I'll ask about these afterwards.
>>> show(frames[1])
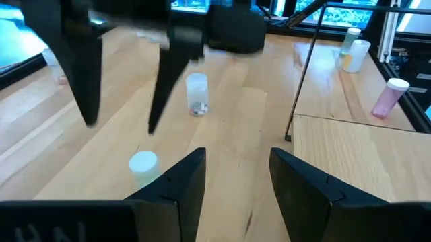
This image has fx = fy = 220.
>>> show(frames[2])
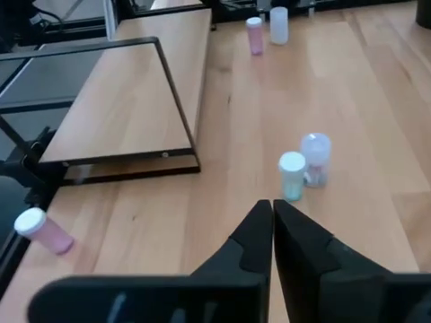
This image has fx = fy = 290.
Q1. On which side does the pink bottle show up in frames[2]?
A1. left

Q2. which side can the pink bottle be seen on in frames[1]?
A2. right

